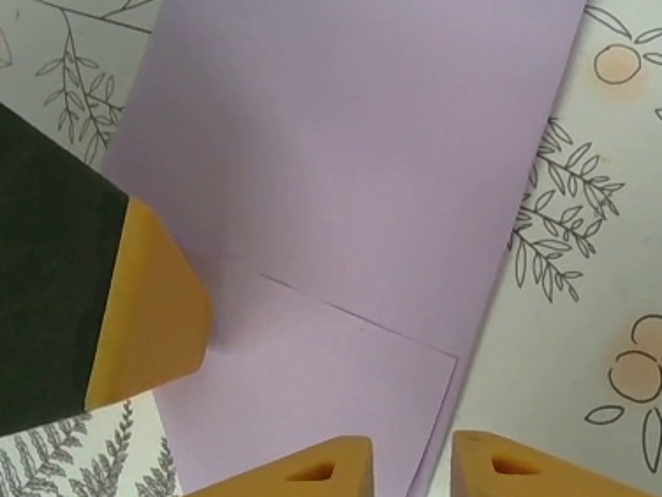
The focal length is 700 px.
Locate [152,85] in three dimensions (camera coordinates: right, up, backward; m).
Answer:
(-0.042, 0.039, -0.170)

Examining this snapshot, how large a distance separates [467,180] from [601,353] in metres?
0.042

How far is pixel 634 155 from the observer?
0.406 ft

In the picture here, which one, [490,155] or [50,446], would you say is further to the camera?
[50,446]

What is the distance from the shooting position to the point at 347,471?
0.081 m

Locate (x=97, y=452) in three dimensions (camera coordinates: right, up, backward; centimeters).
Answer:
(-5.3, -4.6, -16.7)

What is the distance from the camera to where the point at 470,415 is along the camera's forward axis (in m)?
0.133

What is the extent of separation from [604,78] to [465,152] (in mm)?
30

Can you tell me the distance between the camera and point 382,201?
0.471 feet

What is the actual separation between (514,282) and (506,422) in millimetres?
26

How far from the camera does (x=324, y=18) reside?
6.01 inches

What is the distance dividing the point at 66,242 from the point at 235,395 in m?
0.055

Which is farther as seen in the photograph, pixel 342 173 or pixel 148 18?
pixel 148 18

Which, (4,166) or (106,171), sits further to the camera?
(106,171)

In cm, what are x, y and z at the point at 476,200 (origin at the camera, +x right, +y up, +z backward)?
(2.9, 1.0, -13.6)

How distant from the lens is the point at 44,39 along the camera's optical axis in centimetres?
18.5

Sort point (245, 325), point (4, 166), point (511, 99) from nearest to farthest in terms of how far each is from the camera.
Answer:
point (4, 166)
point (511, 99)
point (245, 325)

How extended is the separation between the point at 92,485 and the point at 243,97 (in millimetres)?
95

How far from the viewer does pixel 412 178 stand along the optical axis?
0.141 metres

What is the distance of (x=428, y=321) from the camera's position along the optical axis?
5.41 inches

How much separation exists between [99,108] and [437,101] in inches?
3.40

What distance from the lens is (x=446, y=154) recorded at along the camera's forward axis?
13.9 cm

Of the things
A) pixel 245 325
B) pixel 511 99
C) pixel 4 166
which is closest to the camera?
pixel 4 166
